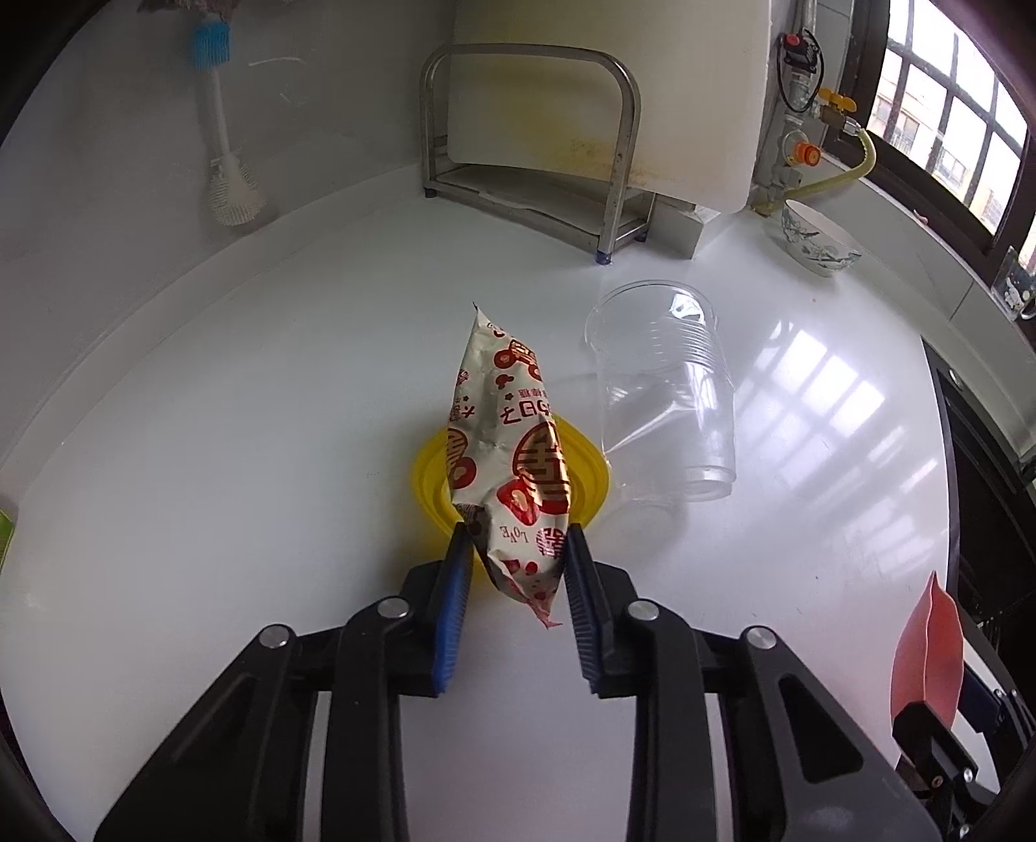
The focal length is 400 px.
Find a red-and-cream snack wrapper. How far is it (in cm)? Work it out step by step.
Position in the image: (509, 467)
Edge pixels: (448, 482), (563, 453)
Size in the image = sqrt((563 - 448)^2 + (482 - 453)^2) = 119 px
Real size: about 3.7 cm
Depth = focal length * real size / size in the image = 400 * 3.7 / 119 = 12.4 cm
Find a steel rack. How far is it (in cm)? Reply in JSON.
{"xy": [624, 138], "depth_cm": 20.3}
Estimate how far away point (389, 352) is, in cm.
21.9
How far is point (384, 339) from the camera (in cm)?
22.5
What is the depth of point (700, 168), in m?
0.197
